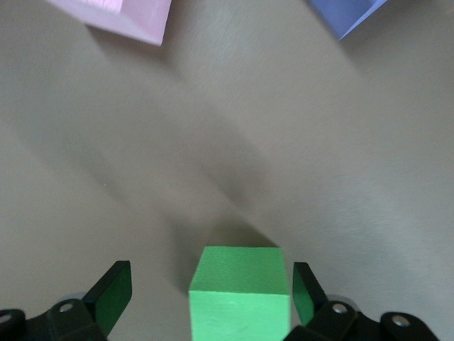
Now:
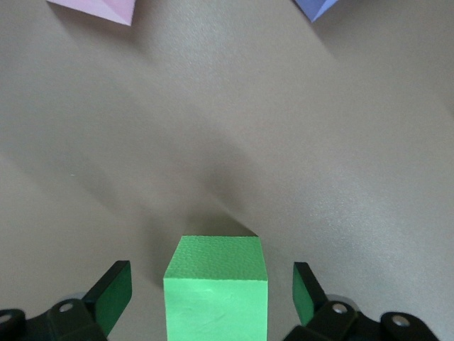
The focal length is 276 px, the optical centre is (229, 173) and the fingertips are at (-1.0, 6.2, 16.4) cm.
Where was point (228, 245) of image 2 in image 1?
[250, 257]
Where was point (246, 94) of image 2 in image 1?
[272, 110]
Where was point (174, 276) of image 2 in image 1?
[199, 289]
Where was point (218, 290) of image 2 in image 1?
[241, 303]
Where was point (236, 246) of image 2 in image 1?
[258, 258]
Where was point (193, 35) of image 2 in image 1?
[221, 53]
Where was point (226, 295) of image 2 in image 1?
[248, 307]
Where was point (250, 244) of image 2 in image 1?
[271, 256]
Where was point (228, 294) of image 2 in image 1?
[250, 307]
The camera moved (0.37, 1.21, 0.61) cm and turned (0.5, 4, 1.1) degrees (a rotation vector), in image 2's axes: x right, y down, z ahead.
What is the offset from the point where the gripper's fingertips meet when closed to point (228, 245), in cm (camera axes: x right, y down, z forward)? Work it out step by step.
Same point in image 1: (250, 257)
Lens distortion: small
Without the rotation = (250, 257) rotated by (-0.5, -4, -1.1) degrees = (232, 259)
Parallax in y = 259 - 245 = 14 px
Pixels from centre = 259 - 173 = 86 px
Depth = (focal length * move down - pixels from centre * move ahead) / parallax = (276 * 1.21 - 86 * 0.61) / 14 = (333.96 - 52.46) / 14 = 281.5 / 14 = 20.1 cm
Right of the camera = (x - centre x) * depth / focal length = (228 - 229) * 20.1 / 276 = -0.1 cm
Down from the camera = (y - centre y) * depth / focal length = (245 - 173) * 20.1 / 276 = 5.2 cm
Offset = (right, down, depth) - fingertips = (-0.1, 5.2, 20.1) - (-1.0, 6.2, 16.4) = (0.9, -1.0, 3.7) cm
Between the fingers? no
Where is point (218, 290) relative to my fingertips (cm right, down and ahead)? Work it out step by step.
Same point in image 1: (241, 303)
Lens distortion: small
Without the rotation = (241, 303) rotated by (-0.5, -4, -1.1) degrees = (224, 306)
Parallax in y = 306 - 290 = 16 px
Pixels from centre = 306 - 173 = 133 px
Depth = (focal length * move down - pixels from centre * move ahead) / parallax = (276 * 1.21 - 133 * 0.61) / 16 = (333.96 - 81.13) / 16 = 252.83 / 16 = 15.8 cm
Right of the camera = (x - centre x) * depth / focal length = (218 - 229) * 15.8 / 276 = -0.6 cm
Down from the camera = (y - centre y) * depth / focal length = (290 - 173) * 15.8 / 276 = 6.7 cm
Offset = (right, down, depth) - fingertips = (-0.6, 6.7, 15.8) - (-1.0, 6.2, 16.4) = (0.4, 0.5, -0.6) cm
Between the fingers? yes
